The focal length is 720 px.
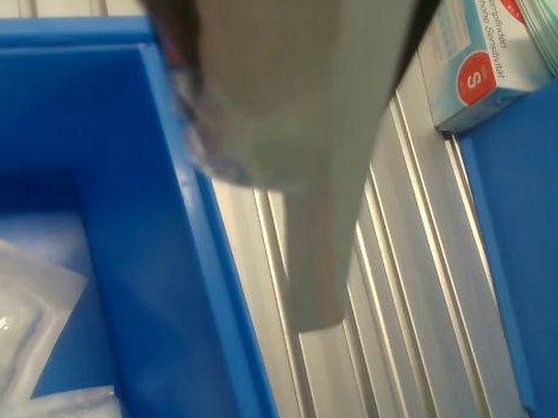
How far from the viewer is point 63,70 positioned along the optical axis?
26.5 cm

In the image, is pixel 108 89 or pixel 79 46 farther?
pixel 108 89

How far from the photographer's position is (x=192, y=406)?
28.2 cm

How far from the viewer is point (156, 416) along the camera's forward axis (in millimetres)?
318

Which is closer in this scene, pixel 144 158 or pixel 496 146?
pixel 144 158

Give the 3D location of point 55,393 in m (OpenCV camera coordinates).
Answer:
(-0.101, 0.083, 0.331)

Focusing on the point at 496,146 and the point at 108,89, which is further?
the point at 496,146

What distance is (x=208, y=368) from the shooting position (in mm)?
264

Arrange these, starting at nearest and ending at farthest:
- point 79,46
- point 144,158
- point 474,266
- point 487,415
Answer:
point 79,46, point 144,158, point 487,415, point 474,266

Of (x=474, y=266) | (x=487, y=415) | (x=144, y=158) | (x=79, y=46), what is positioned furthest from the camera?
(x=474, y=266)

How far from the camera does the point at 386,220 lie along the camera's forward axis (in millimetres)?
462

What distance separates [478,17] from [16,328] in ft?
1.138

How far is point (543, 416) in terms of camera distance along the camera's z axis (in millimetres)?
458

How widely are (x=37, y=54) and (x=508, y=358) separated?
0.353 meters

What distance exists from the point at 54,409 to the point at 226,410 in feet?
0.317

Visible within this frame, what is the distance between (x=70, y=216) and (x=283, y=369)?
0.454 ft

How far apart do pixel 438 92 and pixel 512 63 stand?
2.19 inches

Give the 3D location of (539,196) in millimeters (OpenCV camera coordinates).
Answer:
(162, -8, 459)

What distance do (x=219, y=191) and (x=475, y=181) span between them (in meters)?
0.195

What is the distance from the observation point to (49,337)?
326mm

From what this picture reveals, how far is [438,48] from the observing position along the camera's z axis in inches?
20.30

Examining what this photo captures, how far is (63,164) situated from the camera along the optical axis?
1.151 ft

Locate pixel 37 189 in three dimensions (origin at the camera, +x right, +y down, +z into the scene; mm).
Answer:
(-119, -10, 356)
